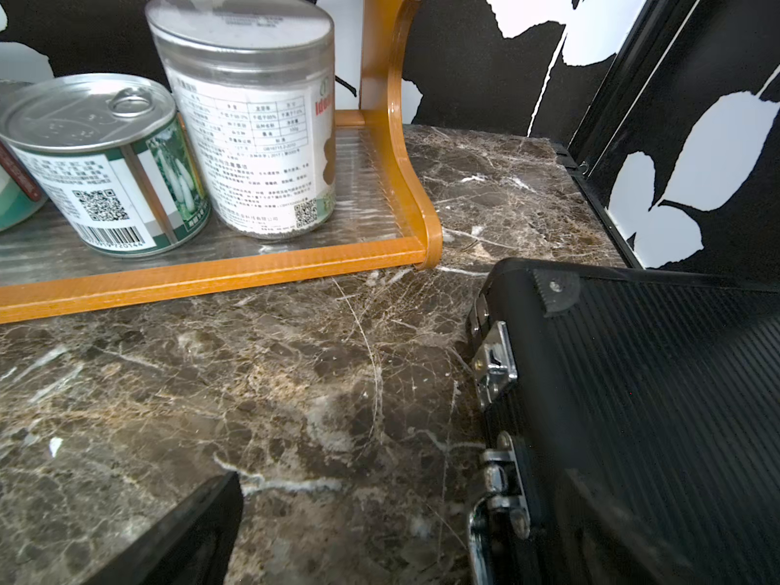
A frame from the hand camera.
> Exercise: find the lateral displacement from the fingertips to the labelled can at (91, 130).
1: 0.146 meters to the left 2: 0.146 meters to the right
1
> Work out how the tool tip must move in its own frame to touch the white-lidded jar at (247, 53).
1: 0.064 meters to the right / 0.113 meters up / 0.105 meters forward 2: 0.064 meters to the right / 0.113 meters down / 0.105 meters forward 3: 0.064 meters to the left / 0.113 meters down / 0.105 meters forward 4: 0.064 meters to the left / 0.113 meters up / 0.105 meters forward
4
> Forward gap along the tool axis between gripper tips and the labelled can at (91, 130)?
1: 0.110 meters 2: 0.029 meters 3: 0.015 meters 4: 0.056 meters
1
> In the wrist-mounted camera's picture, how far above or below the tool's aim does the labelled can at (91, 130) appear?
1: 0.086 meters down 2: 0.086 meters up
2
